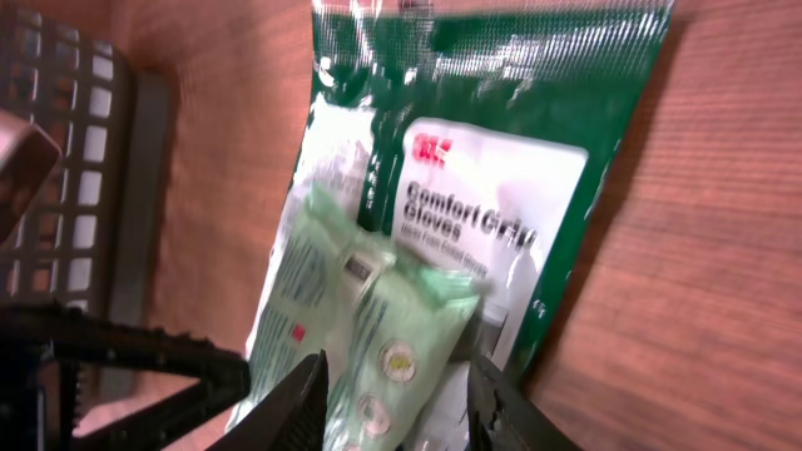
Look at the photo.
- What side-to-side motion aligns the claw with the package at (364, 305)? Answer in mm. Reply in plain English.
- The left-right offset of the package at (364, 305) with respect to the end effector is 11 mm to the left.
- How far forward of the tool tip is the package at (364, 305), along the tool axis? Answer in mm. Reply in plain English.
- In the gripper's forward direction, the gap from the tips to the package at (364, 305) measures 36 mm.
